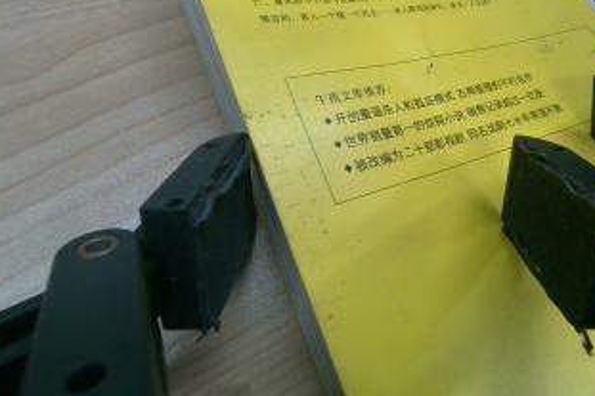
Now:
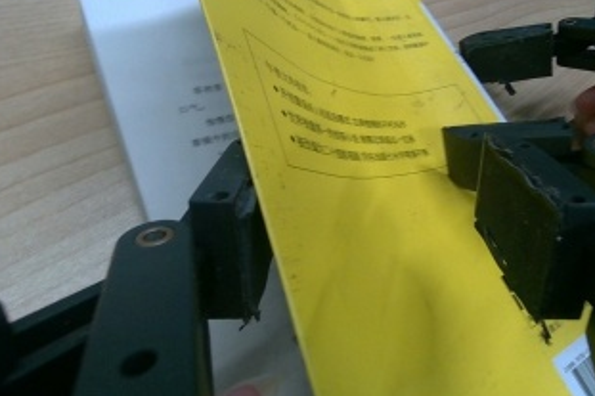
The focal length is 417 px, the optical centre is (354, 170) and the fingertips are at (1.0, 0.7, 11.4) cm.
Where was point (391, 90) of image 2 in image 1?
[512, 37]
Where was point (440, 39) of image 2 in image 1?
out of view
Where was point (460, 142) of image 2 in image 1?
out of view
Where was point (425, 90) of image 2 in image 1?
[556, 32]
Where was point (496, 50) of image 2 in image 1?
out of view
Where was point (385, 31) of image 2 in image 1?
out of view
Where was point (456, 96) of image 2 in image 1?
out of view
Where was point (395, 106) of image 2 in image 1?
[517, 56]
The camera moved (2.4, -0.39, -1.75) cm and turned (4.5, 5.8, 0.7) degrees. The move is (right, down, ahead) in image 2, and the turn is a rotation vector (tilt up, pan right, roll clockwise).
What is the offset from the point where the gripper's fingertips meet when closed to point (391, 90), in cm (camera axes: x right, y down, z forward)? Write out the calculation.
Match in image 1: (512, 37)
Lens distortion: small
With the camera's turn undone = (512, 37) rotated by (-4.5, -5.8, -0.7) degrees = (461, 74)
Disparity in x = 461 - 391 = 70 px
Pixels from centre = 461 - 354 = 107 px
Depth = (focal length * move right - pixels from centre * move ahead) / disparity = (417 * 2.4 - 107 * (-1.75)) / 70 = (1000.8 - (-187.25)) / 70 = 1188.05 / 70 = 17.0 cm
Right of the camera = (x - centre x) * depth / focal length = (391 - 354) * 17.0 / 417 = 1.5 cm
Down from the camera = (y - centre y) * depth / focal length = (90 - 170) * 17.0 / 417 = -3.3 cm
From the fingertips = (right, down, depth) - fingertips = (1.5, -3.3, 17.0) - (1.0, 0.7, 11.4) = (0.5, -4.0, 5.6) cm
Between the fingers? no
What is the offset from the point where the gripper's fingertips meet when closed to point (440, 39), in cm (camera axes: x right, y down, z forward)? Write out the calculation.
Match in image 1: out of view, so can't triangulate
Depth by eye: about 19.5 cm
Right of the camera = (x - centre x) * depth / focal length = (440 - 354) * 19.5 / 417 = 4.0 cm
Down from the camera = (y - centre y) * depth / focal length = (39 - 170) * 19.5 / 417 = -6.1 cm
From the fingertips = (right, down, depth) - fingertips = (4.0, -6.1, 19.5) - (1.0, 0.7, 11.4) = (3.0, -6.8, 8.1) cm
Between the fingers? no
